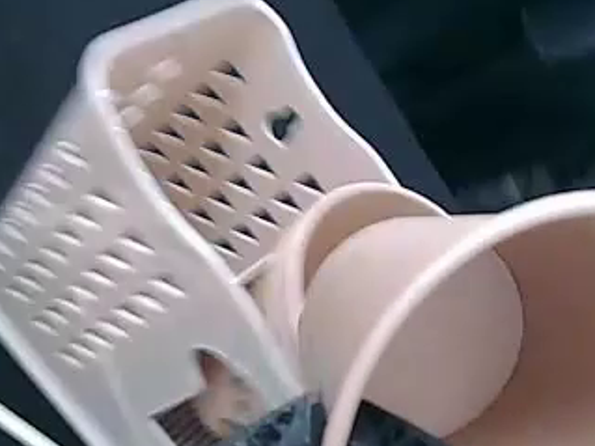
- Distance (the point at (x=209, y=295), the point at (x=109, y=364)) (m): 0.086
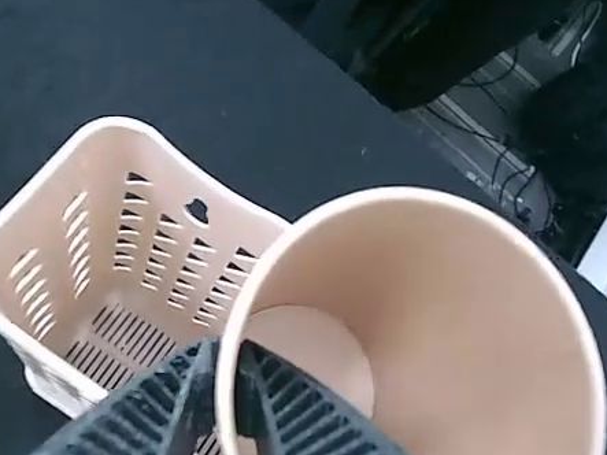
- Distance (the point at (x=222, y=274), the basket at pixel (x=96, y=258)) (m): 0.059
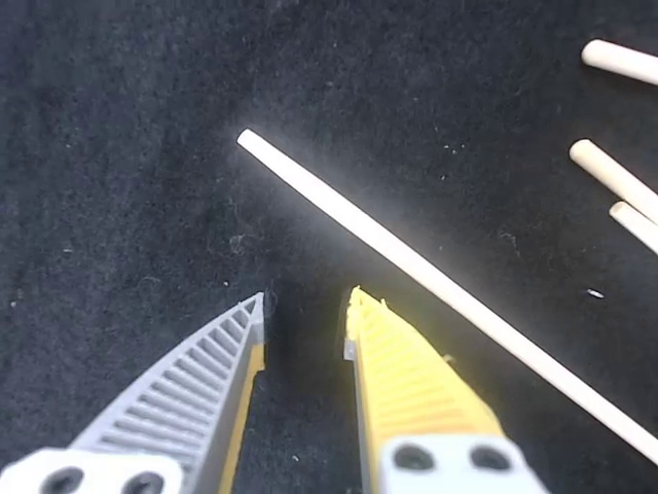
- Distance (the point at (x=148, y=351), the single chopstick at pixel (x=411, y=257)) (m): 0.076
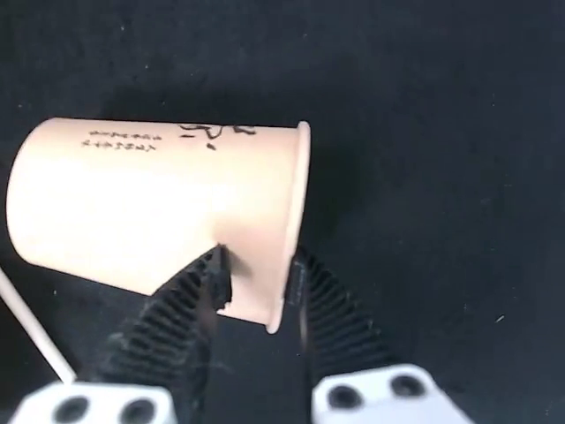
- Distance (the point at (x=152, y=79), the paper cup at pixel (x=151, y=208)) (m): 0.055
